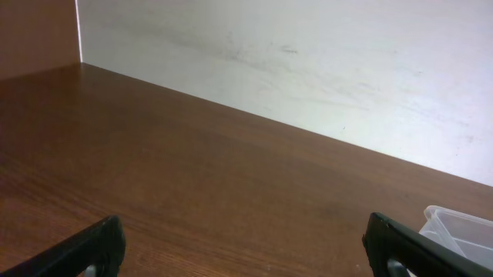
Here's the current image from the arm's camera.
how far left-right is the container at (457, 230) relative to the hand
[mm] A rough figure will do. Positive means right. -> 243
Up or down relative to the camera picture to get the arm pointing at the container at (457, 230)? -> down
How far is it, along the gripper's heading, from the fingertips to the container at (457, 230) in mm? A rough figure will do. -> 139
